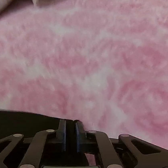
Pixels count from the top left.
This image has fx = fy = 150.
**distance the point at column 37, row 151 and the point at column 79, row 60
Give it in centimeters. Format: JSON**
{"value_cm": 19.2}

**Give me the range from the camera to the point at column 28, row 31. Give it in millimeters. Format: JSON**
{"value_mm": 365}

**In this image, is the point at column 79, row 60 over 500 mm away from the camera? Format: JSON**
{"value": false}

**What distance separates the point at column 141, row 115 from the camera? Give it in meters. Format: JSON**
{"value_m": 0.162}

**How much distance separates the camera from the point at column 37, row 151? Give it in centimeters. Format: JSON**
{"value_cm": 6.8}

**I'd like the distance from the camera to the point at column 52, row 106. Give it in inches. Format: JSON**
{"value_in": 7.6}

